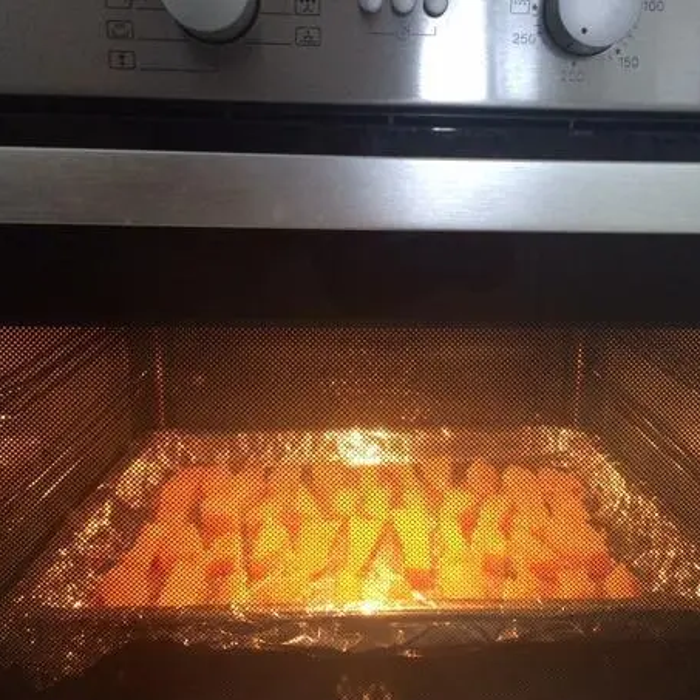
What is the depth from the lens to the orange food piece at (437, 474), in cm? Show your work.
Edge pixels: (439, 456), (439, 493)
Real span across the line of sight ≈ 2.7 cm
Span in pixels = 493 − 456 = 37 px
Focal length ≈ 880 px
Depth = focal length × real span / span in pixels = 880 × 2.7 / 37 = 64.2 cm
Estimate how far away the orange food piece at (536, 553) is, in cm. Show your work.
Edge pixels: (519, 516), (543, 582)
Real span across the line of sight ≈ 5.1 cm
Span in pixels = √((543 − 519)² + (582 − 516)²) = 70 px
Depth = focal length × real span / span in pixels = 880 × 5.1 / 70 = 64.1 cm
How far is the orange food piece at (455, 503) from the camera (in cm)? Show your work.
Edge pixels: (440, 503), (475, 503)
Real span across the line of sight ≈ 2.6 cm
Span in pixels = 475 − 440 = 35 px
Depth = focal length × real span / span in pixels = 880 × 2.6 / 35 = 65.4 cm
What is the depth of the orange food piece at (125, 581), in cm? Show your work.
Edge pixels: (96, 589), (148, 589)
Real span across the line of sight ≈ 3.6 cm
Span in pixels = 148 − 96 = 52 px
Depth = focal length × real span / span in pixels = 880 × 3.6 / 52 = 60.9 cm
